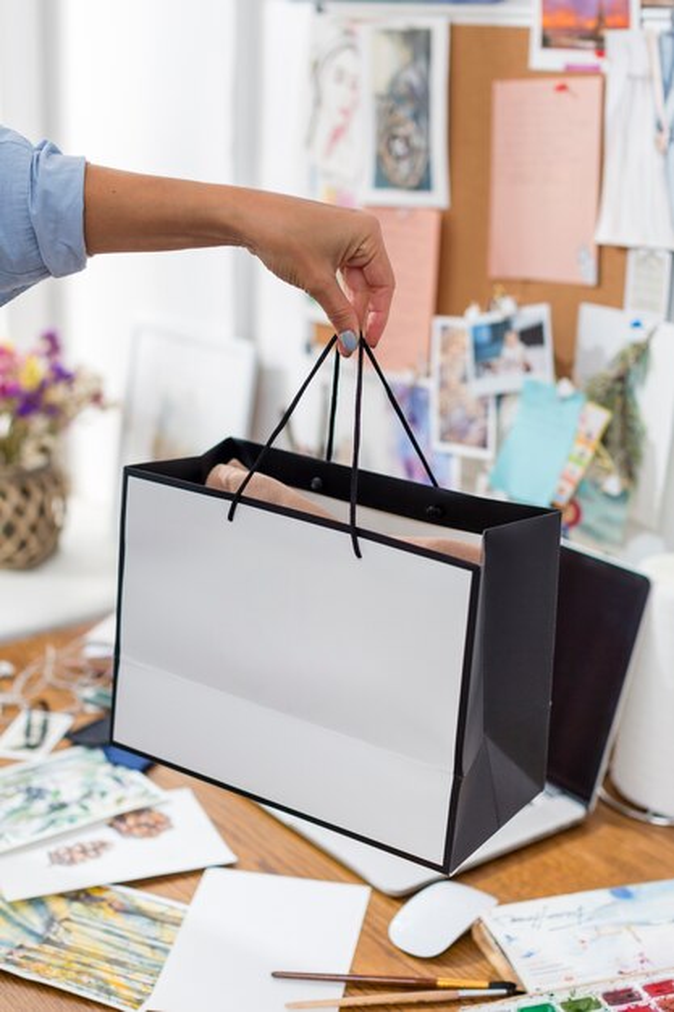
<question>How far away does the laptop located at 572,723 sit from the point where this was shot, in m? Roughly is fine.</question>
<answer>1.5 m</answer>
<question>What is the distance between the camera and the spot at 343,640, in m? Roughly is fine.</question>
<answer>1.2 m</answer>
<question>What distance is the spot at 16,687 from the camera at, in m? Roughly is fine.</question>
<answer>1.7 m</answer>
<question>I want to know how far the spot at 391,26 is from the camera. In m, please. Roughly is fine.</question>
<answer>1.7 m</answer>
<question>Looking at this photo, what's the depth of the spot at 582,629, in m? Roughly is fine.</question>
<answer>1.5 m</answer>
